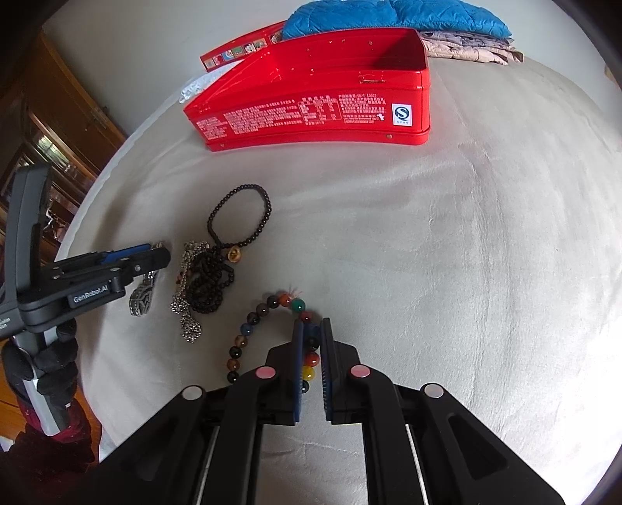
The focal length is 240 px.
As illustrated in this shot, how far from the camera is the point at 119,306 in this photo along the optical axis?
7.41 inches

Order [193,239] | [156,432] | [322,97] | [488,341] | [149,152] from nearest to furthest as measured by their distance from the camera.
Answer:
[156,432] < [488,341] < [322,97] < [193,239] < [149,152]

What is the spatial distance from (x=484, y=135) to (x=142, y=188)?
43.3cm

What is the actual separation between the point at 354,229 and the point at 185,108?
0.771 feet

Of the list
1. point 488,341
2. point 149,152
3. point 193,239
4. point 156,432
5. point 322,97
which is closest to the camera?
point 156,432

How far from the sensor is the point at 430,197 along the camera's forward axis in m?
0.14

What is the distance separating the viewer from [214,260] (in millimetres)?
165

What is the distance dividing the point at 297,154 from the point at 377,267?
0.13 meters

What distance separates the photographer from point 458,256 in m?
0.12

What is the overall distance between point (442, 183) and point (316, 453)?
0.617 feet

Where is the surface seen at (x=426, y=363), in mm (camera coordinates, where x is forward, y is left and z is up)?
(103, -58, -50)

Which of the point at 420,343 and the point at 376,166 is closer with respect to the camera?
the point at 420,343

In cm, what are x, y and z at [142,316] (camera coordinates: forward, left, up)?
(17.1, 15.0, -4.7)

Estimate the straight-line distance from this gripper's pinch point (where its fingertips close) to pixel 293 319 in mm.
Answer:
13

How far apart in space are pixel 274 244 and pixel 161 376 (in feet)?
0.44

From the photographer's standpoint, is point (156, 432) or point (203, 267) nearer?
point (156, 432)

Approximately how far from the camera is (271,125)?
0.639 feet

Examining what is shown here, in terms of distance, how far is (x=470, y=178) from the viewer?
139 millimetres

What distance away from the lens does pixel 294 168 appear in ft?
0.62

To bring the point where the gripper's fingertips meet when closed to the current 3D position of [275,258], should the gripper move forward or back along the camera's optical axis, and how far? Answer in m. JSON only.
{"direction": "forward", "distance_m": 0.026}

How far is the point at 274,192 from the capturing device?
182mm

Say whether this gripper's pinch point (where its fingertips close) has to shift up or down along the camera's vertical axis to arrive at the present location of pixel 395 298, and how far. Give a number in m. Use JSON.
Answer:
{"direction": "up", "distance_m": 0.018}

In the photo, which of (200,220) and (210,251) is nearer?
(210,251)

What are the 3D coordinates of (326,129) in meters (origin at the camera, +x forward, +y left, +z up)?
(0.184, -0.013, 0.118)

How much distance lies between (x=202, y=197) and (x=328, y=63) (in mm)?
305

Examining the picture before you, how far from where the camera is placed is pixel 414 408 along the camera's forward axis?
0.06m

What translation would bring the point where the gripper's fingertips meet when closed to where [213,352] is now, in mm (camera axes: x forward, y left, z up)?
(9, 65, -20)
